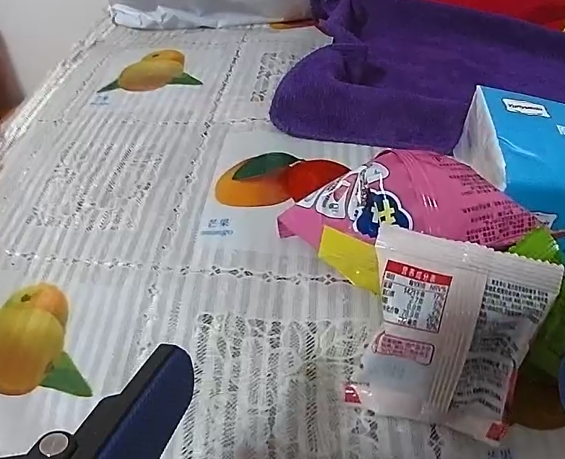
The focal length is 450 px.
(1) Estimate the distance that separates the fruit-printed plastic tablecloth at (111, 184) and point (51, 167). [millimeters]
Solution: Roughly 54 mm
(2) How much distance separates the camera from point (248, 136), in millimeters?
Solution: Roughly 278 mm
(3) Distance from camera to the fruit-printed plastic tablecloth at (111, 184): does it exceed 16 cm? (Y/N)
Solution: Y
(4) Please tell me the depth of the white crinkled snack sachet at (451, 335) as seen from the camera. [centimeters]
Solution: Roughly 13.7 cm
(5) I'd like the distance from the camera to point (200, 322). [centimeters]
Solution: Roughly 19.2 cm
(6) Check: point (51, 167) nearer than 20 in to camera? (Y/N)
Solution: Y
